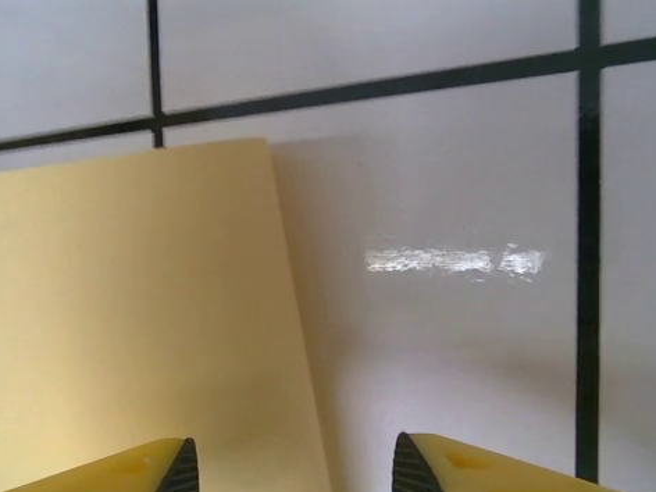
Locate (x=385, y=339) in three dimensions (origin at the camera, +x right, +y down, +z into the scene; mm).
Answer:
(12, 20, 120)

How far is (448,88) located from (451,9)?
0.015m

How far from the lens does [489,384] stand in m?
0.111

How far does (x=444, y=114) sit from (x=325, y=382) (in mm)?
64

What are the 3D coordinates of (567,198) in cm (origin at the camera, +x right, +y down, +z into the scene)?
(4.4, -0.9, 10.4)

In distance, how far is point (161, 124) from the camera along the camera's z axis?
5.56 inches

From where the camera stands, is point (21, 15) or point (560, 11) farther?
point (21, 15)

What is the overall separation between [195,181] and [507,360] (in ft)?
0.228

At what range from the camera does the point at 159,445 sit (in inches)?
3.25

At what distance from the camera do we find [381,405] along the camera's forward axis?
0.396 feet

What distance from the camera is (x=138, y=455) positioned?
0.079 metres

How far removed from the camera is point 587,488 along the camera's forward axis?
0.071 metres

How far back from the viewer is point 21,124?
0.164 m

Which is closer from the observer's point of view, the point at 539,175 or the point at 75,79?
the point at 539,175

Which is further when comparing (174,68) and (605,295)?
(174,68)

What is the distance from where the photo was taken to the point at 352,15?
118 mm

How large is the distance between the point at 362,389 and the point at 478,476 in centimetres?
5.0
